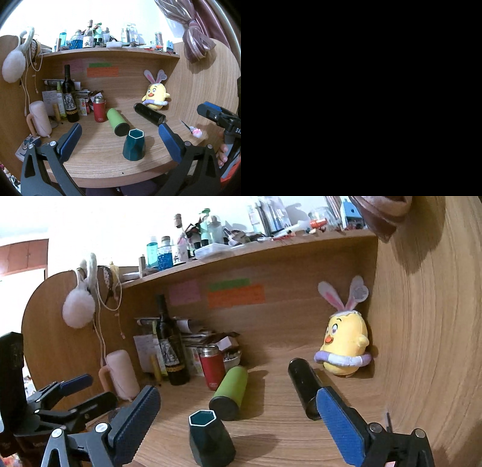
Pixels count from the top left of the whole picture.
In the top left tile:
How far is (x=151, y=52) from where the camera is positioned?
1.263 ft

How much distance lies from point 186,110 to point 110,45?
0.498 m

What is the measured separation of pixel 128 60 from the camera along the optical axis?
0.591 m

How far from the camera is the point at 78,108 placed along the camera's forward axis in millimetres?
503

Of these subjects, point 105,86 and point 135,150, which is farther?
point 105,86

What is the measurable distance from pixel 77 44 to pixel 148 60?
1.603 ft

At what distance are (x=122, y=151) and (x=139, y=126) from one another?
175 millimetres

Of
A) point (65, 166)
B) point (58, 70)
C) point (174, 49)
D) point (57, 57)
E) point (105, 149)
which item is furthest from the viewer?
point (58, 70)

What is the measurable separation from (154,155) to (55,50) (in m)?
0.623

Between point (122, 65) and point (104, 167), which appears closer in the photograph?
point (104, 167)

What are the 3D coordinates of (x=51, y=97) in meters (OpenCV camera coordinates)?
(-0.379, -0.004, 0.400)

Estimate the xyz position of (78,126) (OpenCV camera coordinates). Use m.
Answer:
(-0.049, 0.033, 0.096)

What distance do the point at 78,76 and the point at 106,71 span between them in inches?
7.27

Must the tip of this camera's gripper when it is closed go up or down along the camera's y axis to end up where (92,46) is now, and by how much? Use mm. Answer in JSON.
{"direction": "up", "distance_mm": 267}

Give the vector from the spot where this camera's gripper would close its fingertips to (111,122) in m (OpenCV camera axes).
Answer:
(-0.041, 0.074, 0.262)

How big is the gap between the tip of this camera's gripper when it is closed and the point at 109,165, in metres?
0.193

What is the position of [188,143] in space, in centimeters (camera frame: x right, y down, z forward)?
(6.3, 4.2, 6.0)

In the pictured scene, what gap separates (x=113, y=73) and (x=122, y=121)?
35.4cm

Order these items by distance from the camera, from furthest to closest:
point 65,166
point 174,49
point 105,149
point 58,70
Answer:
point 58,70 > point 174,49 > point 105,149 > point 65,166

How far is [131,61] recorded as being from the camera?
0.596 metres

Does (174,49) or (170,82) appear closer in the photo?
(174,49)

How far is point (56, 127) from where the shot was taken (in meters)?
0.371

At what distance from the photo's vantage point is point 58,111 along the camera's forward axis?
1.388 ft

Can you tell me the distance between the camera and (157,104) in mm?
524

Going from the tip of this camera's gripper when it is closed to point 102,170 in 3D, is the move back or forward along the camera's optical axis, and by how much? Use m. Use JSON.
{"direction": "forward", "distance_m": 0.069}

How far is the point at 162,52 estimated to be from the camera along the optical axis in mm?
395

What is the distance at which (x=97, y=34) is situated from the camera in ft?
1.416
